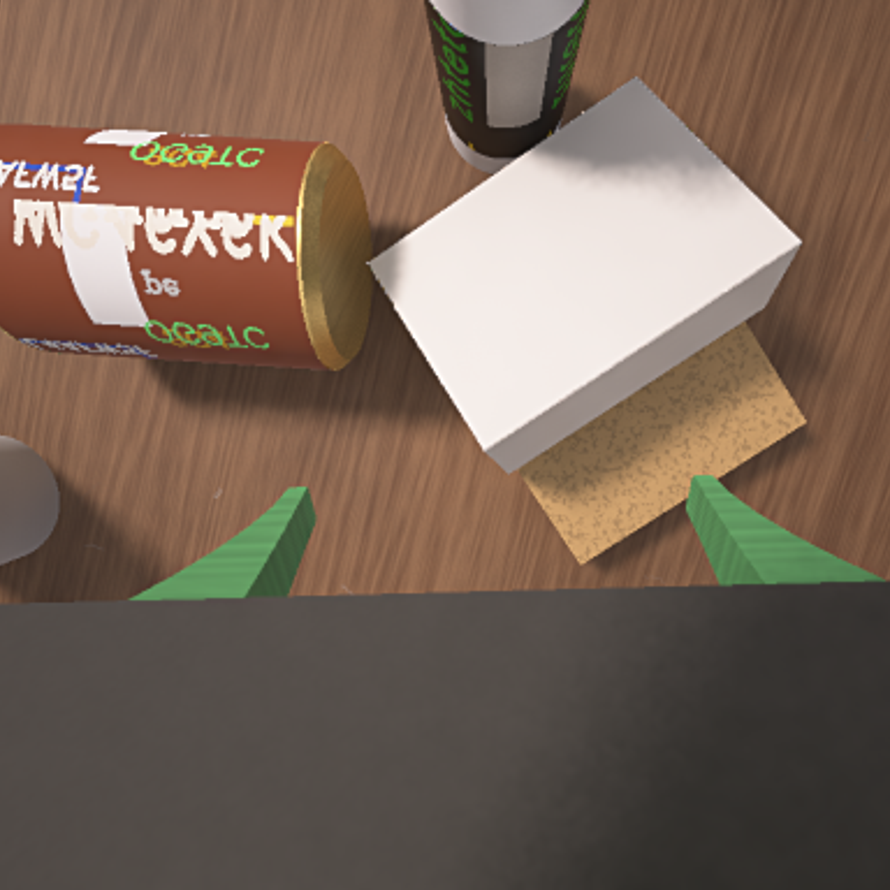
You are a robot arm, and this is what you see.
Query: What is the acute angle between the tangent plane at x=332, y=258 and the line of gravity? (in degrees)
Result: 0 degrees
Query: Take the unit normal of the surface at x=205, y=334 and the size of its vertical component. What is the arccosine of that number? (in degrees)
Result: 53 degrees
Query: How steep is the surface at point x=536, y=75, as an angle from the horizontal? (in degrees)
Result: 90 degrees
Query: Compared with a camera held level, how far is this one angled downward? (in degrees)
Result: 82 degrees
